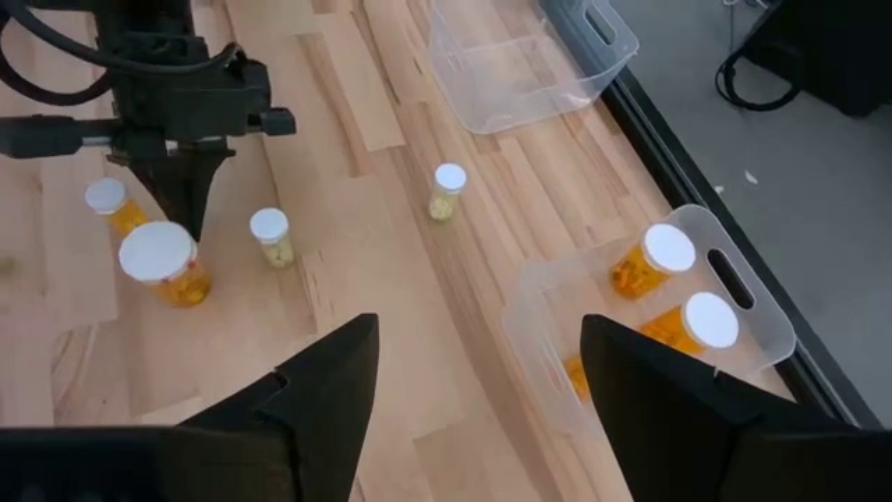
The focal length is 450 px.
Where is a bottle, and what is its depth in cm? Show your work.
Pixel: (159, 250)
Edges: (130, 234), (210, 288)
Apparent span = √((210 − 130)² + (288 − 234)²) = 97 px
Physical span ≈ 7.1 cm
Depth = focal length × physical span / apparent span = 450 × 7.1 / 97 = 32.9 cm
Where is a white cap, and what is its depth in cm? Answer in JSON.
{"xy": [707, 314], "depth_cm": 35.5}
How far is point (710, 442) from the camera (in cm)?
6.3
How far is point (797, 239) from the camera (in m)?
1.683
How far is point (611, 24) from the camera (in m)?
0.490
